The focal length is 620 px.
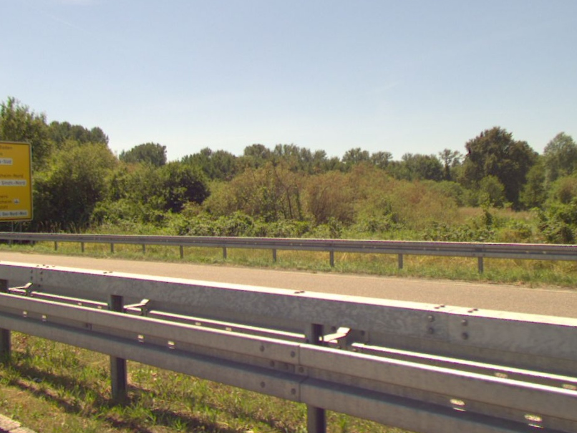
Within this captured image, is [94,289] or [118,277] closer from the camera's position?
[94,289]

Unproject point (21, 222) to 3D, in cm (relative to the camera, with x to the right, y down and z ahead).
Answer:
(-1434, 30, 3306)

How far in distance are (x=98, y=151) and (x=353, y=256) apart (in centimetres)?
3651

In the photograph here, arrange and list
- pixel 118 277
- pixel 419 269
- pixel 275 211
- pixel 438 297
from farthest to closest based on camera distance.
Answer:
pixel 275 211 → pixel 118 277 → pixel 419 269 → pixel 438 297

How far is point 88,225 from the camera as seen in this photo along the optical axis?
32997mm

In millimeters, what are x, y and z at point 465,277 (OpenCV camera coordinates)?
(3791, 1267, 13467)

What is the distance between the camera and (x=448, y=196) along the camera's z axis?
46.0 metres

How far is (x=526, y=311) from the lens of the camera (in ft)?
30.9

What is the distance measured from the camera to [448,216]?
28967mm

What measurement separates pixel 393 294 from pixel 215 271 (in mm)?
7280

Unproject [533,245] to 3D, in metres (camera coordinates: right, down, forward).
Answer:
(5.75, 0.66, 14.74)

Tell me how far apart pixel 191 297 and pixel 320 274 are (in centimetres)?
469

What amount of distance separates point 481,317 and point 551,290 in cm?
338

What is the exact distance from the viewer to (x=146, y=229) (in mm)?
29744

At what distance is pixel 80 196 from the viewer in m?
33.7

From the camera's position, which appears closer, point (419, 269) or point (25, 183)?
point (419, 269)

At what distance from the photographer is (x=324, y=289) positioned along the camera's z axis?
1277 centimetres

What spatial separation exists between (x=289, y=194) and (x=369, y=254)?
45.7 ft

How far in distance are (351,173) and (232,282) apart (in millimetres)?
31974

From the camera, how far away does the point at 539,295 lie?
1099 cm

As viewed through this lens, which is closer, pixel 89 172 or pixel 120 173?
pixel 89 172

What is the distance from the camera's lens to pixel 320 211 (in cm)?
3335

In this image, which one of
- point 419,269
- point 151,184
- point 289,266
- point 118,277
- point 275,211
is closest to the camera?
point 419,269
